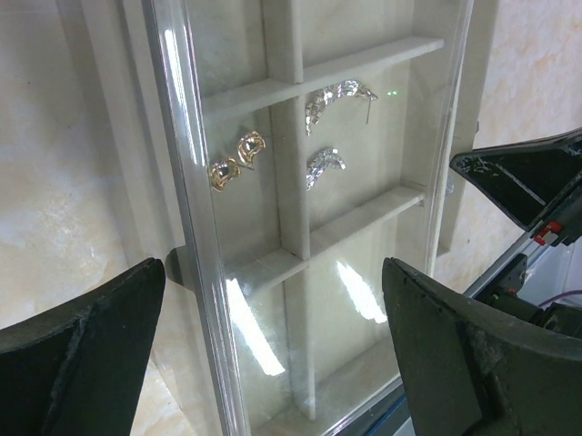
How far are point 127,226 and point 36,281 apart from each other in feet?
0.17

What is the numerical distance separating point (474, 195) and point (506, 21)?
0.578ft

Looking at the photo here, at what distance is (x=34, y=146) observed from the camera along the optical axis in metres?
0.17

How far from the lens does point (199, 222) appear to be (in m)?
0.14

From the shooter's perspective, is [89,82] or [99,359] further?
[89,82]

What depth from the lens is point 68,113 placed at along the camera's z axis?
0.17 meters

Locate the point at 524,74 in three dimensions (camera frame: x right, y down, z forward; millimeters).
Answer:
(247, -152, 425)

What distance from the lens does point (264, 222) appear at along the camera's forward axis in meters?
0.26

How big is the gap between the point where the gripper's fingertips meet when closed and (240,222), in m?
0.10

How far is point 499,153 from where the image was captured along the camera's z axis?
11.79 inches

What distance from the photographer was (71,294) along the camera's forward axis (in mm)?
203

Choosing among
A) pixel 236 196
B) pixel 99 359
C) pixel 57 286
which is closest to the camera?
pixel 99 359

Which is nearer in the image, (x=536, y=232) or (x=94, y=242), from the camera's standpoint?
(x=94, y=242)

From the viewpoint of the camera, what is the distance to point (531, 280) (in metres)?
0.67

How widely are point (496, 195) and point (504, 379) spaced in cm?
27.0

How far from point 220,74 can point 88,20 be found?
0.07m

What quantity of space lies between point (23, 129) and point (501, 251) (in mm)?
573

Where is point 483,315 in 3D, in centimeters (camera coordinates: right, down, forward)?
(4.5, 2.3, 9.3)

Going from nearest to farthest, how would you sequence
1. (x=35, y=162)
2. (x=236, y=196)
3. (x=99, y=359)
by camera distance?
(x=99, y=359)
(x=35, y=162)
(x=236, y=196)

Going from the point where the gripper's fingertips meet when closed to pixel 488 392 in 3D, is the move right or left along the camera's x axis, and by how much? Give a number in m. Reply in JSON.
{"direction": "right", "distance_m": 0.046}

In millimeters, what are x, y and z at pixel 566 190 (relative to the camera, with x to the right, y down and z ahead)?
(183, -18, 267)

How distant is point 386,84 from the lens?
28.7 centimetres

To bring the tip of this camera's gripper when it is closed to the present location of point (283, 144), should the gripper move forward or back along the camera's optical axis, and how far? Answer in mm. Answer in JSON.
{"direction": "forward", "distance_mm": 91}

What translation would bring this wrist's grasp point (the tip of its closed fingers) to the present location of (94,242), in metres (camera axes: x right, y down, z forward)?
(-0.096, -0.007, 0.052)

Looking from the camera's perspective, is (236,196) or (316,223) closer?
(236,196)

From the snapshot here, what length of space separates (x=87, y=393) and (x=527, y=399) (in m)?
0.09

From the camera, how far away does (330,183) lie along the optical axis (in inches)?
11.16
